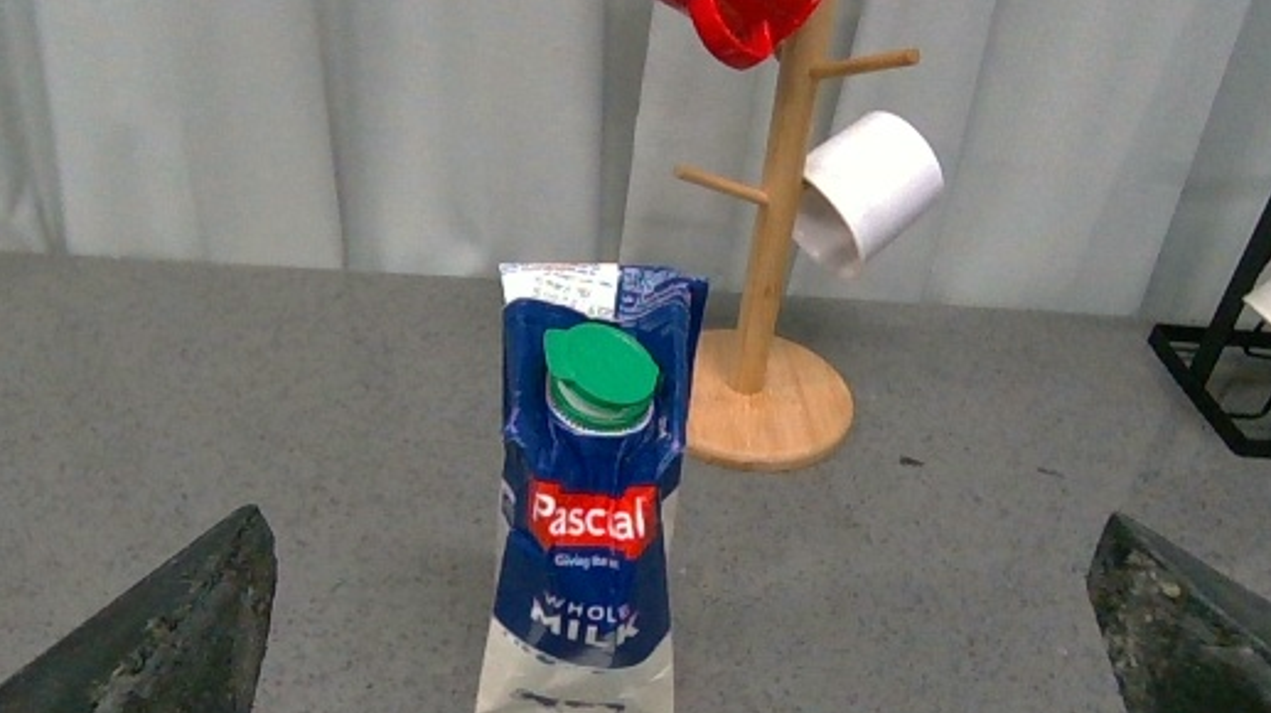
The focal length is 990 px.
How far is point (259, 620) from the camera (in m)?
0.096
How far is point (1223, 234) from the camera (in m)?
0.710
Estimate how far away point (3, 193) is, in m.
0.694
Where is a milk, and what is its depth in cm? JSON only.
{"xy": [581, 576], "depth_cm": 28.2}
